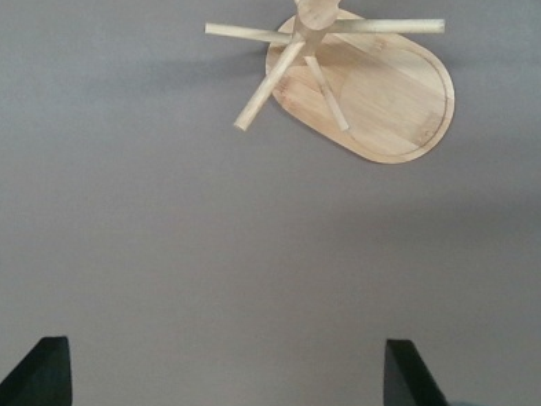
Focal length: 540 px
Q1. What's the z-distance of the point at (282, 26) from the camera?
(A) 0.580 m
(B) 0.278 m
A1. A

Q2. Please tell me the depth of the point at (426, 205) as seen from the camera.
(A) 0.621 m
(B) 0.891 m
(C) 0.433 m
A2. A

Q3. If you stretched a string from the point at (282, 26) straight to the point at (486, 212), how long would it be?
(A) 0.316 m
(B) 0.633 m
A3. A

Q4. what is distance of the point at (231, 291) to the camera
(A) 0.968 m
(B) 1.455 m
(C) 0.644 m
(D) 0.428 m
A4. C

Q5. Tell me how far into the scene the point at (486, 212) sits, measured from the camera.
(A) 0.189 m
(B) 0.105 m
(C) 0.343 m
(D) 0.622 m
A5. D

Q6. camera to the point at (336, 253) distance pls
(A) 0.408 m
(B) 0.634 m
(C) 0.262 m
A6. B

